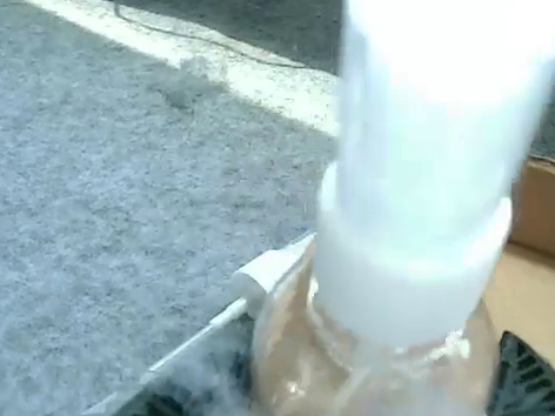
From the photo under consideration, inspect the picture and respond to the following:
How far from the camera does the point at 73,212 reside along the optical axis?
23.2 centimetres

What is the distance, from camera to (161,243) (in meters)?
0.22

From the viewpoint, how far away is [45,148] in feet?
0.86

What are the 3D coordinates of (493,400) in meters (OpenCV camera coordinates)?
(0.040, 0.036, 0.095)

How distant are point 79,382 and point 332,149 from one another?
155 millimetres

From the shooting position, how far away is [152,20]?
364 mm

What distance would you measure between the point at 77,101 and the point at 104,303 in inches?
5.51

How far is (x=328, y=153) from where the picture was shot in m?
0.26

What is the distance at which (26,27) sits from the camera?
0.35 meters

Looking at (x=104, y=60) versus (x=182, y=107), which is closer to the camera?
(x=182, y=107)

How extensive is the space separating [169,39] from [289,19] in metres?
0.08

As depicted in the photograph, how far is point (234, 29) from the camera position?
1.172 ft

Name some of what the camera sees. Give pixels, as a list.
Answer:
- clear spray bottle (385, 364)

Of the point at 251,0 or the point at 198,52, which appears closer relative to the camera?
the point at 198,52

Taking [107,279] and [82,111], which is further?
[82,111]

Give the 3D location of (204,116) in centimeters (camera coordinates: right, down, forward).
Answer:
(-3.8, -4.8, 28.4)

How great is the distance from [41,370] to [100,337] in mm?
20

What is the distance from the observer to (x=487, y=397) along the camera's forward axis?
9.5 cm
